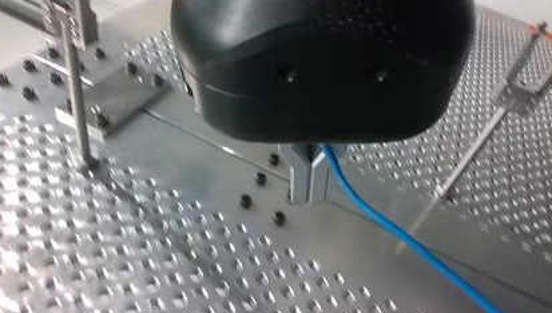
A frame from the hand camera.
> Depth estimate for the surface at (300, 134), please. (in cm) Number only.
9.3
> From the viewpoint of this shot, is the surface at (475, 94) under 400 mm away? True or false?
False.
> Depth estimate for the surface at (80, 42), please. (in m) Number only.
0.244
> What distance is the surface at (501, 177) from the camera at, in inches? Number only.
17.2
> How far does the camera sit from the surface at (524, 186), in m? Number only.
0.434
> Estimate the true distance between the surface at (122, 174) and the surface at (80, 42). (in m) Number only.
0.111
